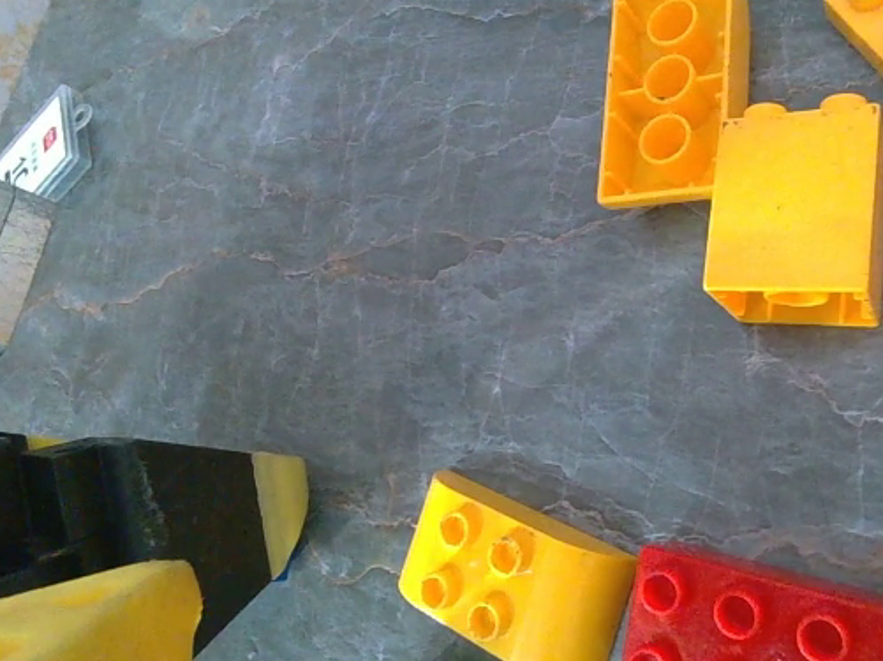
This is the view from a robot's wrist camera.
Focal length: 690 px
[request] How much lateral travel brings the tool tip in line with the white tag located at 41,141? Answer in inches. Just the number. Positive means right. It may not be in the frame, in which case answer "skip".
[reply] -10.5
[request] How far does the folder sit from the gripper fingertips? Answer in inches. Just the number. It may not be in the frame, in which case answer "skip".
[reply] skip
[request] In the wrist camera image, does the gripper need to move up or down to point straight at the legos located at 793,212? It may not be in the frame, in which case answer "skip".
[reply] up
